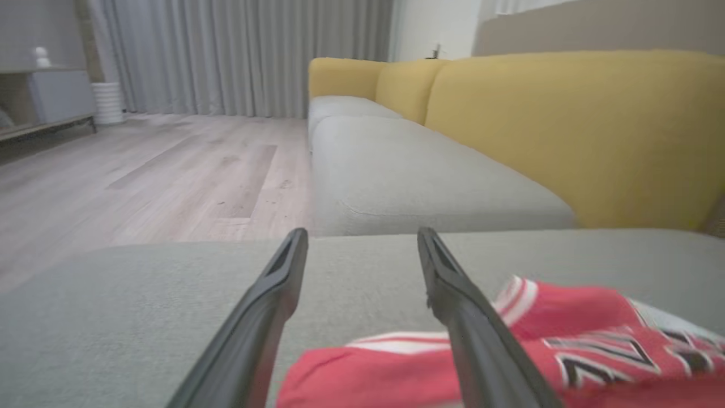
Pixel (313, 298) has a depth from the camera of two hundred forty-two millimetres.
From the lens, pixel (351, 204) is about five hundred twenty-nine millimetres away.
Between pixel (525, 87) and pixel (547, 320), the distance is eight hundred fifty-eight millimetres.
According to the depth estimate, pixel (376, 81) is two thousand five hundred thirty-two millimetres from the camera.
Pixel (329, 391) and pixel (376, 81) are two thousand seven hundred forty-one millimetres apart.
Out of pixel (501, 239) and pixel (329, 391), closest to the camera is pixel (329, 391).
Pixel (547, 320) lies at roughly one hundred eighty-eight millimetres from the camera.
